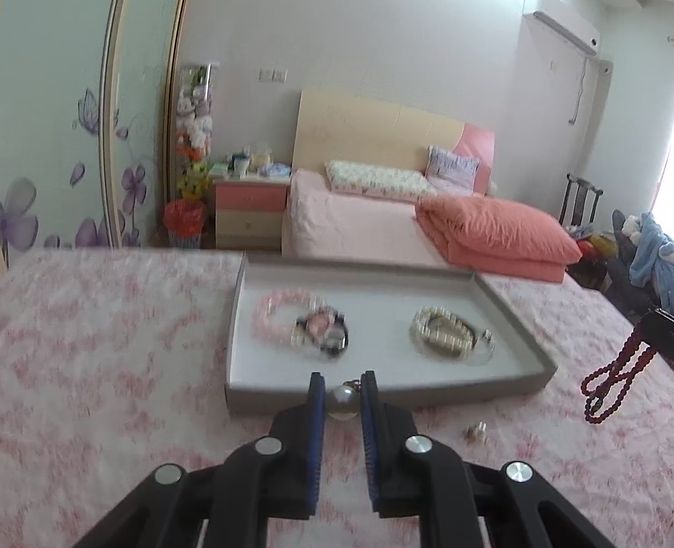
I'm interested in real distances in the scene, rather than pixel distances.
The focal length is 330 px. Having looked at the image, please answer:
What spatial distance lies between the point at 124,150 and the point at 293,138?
3.709 feet

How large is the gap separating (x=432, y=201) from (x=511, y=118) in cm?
149.6

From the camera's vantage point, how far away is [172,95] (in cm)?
173.0

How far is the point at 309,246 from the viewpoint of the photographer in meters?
1.231

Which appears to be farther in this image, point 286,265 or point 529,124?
point 529,124

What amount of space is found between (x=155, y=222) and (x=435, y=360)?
6.945 feet

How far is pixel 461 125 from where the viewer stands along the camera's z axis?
2.141m

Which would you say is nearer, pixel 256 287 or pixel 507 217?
pixel 256 287

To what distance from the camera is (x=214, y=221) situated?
6.654ft

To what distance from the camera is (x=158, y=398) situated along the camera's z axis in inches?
8.92

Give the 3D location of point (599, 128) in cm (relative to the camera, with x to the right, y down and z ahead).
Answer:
(243.4, -144.6, 212.0)

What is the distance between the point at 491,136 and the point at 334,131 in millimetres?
1221

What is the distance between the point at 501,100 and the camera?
6.932 feet

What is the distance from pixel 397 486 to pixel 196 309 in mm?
321

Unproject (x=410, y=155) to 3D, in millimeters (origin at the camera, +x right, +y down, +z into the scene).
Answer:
(511, -845, 2191)

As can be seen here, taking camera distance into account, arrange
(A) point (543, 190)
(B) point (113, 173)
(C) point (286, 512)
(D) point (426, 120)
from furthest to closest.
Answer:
1. (A) point (543, 190)
2. (D) point (426, 120)
3. (B) point (113, 173)
4. (C) point (286, 512)

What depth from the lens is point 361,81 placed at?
1.961 metres

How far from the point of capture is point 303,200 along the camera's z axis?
1661 millimetres

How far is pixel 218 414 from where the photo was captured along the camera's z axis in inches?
8.96

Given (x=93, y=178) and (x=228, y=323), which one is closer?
(x=228, y=323)

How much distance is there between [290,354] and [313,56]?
2159mm

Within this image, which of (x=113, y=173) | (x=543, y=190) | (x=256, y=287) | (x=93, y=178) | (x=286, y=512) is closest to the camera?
(x=286, y=512)

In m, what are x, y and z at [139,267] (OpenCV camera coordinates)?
(-0.269, -0.015, 0.391)
